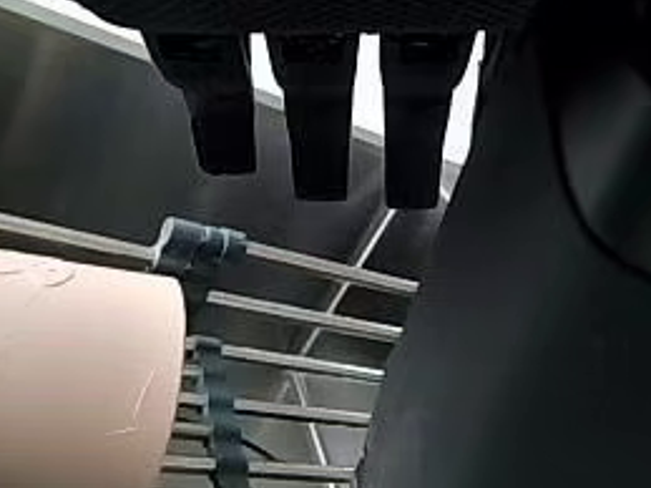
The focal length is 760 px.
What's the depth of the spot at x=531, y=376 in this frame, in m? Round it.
Approximately 0.07 metres

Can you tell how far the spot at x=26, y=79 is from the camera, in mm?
Approximately 409 millimetres

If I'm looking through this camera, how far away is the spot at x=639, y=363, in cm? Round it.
Approximately 6 centimetres

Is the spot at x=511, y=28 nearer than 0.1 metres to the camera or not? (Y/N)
Y

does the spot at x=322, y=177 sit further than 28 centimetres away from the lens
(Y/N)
N

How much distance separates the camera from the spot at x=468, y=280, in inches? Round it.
Approximately 3 inches

